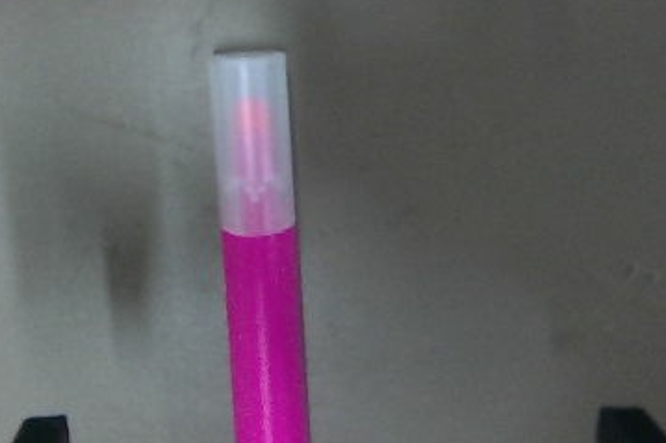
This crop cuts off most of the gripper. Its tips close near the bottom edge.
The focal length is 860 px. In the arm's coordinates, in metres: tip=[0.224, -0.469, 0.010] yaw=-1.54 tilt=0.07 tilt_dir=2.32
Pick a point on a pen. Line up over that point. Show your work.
Pen: pixel (273, 401)
Spot straight below the gripper: (324, 379)
Error right in the image ~ -0.011 m
Error up in the image ~ -0.002 m
Image right, in the arm's axes = (cos(yaw), sin(yaw)) = (cos(-1.54), sin(-1.54)) = (0.031, -1.000)
Image up, in the arm's axes = (-sin(yaw), cos(yaw)) = (1.000, 0.031)
Move = error right * image right + error up * image up = -0.011 * (0.031, -1.000) + (-0.002) * (1.000, 0.031) = (-0.002, 0.011) m
Goal = tip + move = (0.224, -0.469) + (-0.002, 0.011) = (0.222, -0.458) m
Distance to move = sqrt((-0.002)**2 + 0.011**2) = 0.011 m
Lined up before moving (within 0.02 m)? 0.011 < 0.02, so yes
